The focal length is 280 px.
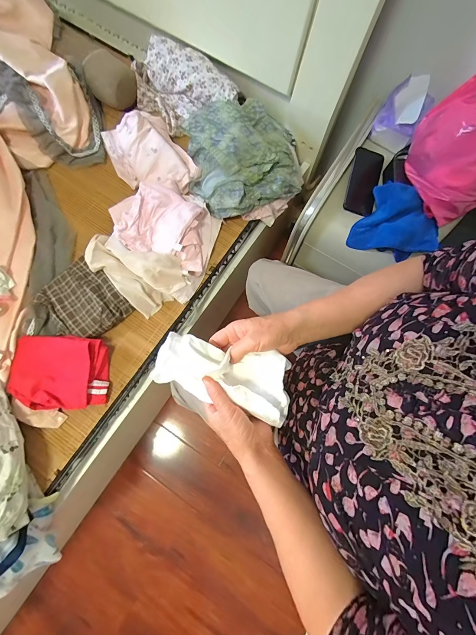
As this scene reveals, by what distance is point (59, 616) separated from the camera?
0.82 metres

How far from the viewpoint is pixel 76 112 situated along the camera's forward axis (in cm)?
71.4

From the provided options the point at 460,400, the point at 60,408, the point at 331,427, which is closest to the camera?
the point at 460,400

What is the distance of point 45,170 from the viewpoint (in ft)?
2.38

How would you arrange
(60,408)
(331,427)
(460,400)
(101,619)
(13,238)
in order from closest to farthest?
(460,400)
(331,427)
(60,408)
(13,238)
(101,619)

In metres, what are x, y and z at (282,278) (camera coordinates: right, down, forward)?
(0.095, -0.084, 0.606)

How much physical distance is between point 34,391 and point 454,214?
0.97 m

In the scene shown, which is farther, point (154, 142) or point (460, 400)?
point (154, 142)

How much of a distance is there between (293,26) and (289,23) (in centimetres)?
1.2

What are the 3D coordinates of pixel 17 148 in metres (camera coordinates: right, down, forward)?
(-0.559, -0.430, 0.715)

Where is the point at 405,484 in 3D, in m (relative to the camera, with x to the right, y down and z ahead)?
(0.129, 0.129, 0.217)

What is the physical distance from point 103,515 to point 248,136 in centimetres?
115.7

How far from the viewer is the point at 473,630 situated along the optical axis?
5.75 inches

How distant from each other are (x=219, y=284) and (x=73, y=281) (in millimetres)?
329

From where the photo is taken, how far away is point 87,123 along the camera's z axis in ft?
2.44

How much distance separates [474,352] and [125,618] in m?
1.19

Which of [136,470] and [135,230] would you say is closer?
[135,230]

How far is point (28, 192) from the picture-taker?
70.9 cm

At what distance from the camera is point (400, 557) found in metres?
0.19

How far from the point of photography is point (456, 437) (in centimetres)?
20.6

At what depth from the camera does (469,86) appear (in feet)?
1.74

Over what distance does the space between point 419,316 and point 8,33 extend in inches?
44.00

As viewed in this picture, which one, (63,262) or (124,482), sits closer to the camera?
(63,262)
